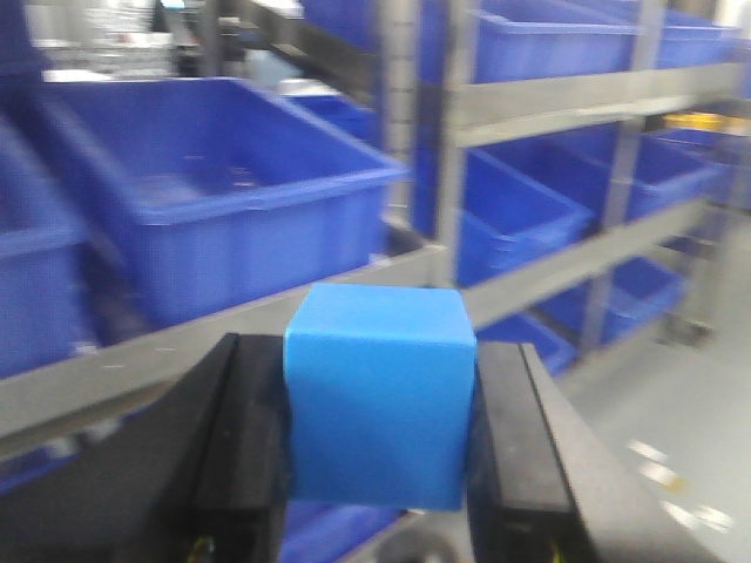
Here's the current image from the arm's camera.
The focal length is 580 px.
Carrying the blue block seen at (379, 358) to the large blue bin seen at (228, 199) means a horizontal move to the left in the frame.
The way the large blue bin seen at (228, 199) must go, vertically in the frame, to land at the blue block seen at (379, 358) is down.
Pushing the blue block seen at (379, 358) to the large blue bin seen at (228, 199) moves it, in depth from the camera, farther
